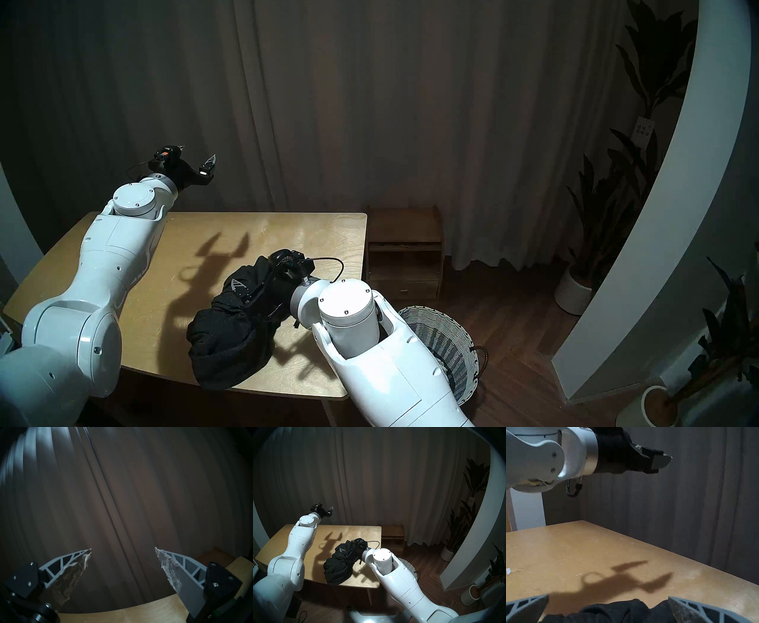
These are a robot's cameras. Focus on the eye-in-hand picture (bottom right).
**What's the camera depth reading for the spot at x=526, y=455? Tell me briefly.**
186 mm or so.

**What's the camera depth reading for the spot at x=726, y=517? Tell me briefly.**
933 mm or so.

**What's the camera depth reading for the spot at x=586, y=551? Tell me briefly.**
614 mm or so.

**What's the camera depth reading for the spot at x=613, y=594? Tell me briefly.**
379 mm or so.

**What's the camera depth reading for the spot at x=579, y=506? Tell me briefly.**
2165 mm or so.

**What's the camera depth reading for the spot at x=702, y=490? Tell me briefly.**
1010 mm or so.

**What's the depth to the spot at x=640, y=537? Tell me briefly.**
Looks like 1439 mm.

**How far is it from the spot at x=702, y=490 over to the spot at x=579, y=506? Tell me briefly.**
Close to 1549 mm.

